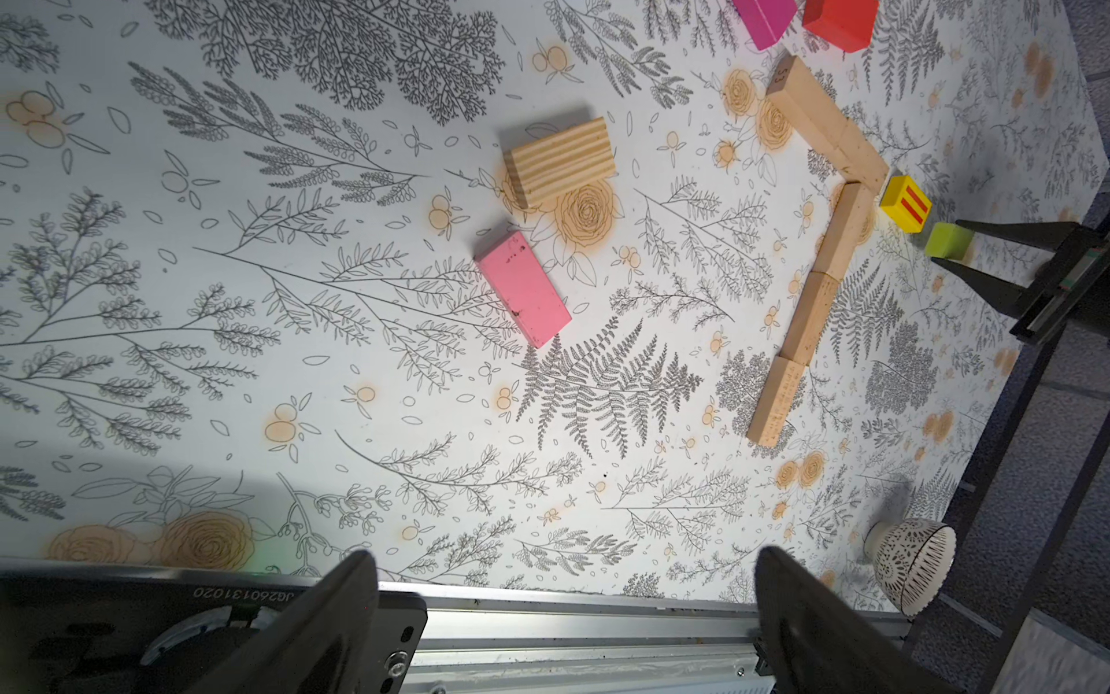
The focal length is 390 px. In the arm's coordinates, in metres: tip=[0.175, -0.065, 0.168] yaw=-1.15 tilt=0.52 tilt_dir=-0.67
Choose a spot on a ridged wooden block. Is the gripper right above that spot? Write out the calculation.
Ridged wooden block: at (552, 165)
Where the gripper would land: (441, 379)
Offset right in the picture ≈ 0.064 m
Offset up in the picture ≈ 0.112 m
Picture right, in the arm's axes = (cos(yaw), sin(yaw)) = (cos(-1.15), sin(-1.15)) = (0.408, -0.913)
Picture up, in the arm's axes = (-sin(yaw), cos(yaw)) = (0.913, 0.408)
Move = offset right × picture right + offset up × picture up = 0.064 × (0.408, -0.913) + 0.112 × (0.913, 0.408) = (0.128, -0.013) m
New position = tip + move = (0.175, -0.065) + (0.128, -0.013) = (0.303, -0.078) m
Length of the move = √(0.128² + (-0.013)²) = 0.129 m
Lined up (within 0.02 m)? 0.129 ≥ 0.02, so no
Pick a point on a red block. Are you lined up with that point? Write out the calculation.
Red block: at (834, 27)
Where the gripper would land: (441, 379)
Offset right in the picture ≈ 0.283 m
Offset up in the picture ≈ 0.212 m
Picture right, in the arm's axes = (cos(yaw), sin(yaw)) = (cos(-1.15), sin(-1.15)) = (0.408, -0.913)
Picture up, in the arm's axes = (-sin(yaw), cos(yaw)) = (0.913, 0.408)
Move = offset right × picture right + offset up × picture up = 0.283 × (0.408, -0.913) + 0.212 × (0.913, 0.408) = (0.309, -0.172) m
New position = tip + move = (0.175, -0.065) + (0.309, -0.172) = (0.484, -0.237) m
Length of the move = √(0.309² + (-0.172)²) = 0.354 m
Lined up (within 0.02 m)? 0.354 ≥ 0.02, so no
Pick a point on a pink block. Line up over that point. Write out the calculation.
Pink block: at (514, 273)
Where the gripper would land: (441, 379)
Offset right in the picture ≈ 0.041 m
Offset up in the picture ≈ 0.057 m
Picture right, in the arm's axes = (cos(yaw), sin(yaw)) = (cos(-1.15), sin(-1.15)) = (0.408, -0.913)
Picture up, in the arm's axes = (-sin(yaw), cos(yaw)) = (0.913, 0.408)
Move = offset right × picture right + offset up × picture up = 0.041 × (0.408, -0.913) + 0.057 × (0.913, 0.408) = (0.069, -0.014) m
New position = tip + move = (0.175, -0.065) + (0.069, -0.014) = (0.244, -0.079) m
Length of the move = √(0.069² + (-0.014)²) = 0.070 m
Lined up already (within 0.02 m)? 0.070 ≥ 0.02, so no
